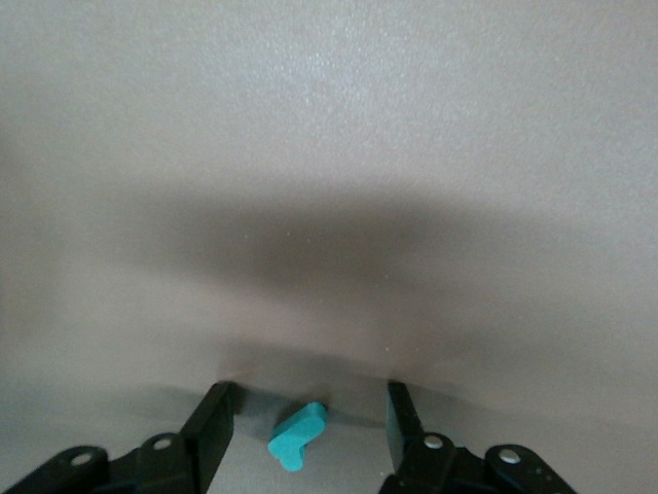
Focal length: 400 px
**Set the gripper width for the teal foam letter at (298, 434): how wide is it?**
1.4 cm.

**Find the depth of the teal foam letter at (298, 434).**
14.8 cm.

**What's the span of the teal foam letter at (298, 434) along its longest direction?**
2.7 cm.

